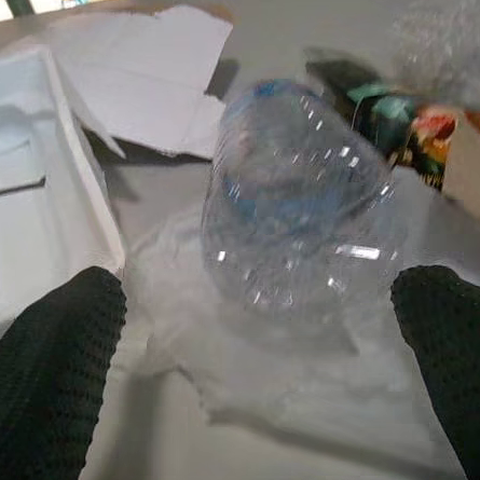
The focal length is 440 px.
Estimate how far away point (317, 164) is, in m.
0.124
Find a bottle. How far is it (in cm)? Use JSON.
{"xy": [302, 232], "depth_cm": 12.5}
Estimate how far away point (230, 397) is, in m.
0.116
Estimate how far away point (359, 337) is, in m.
0.112
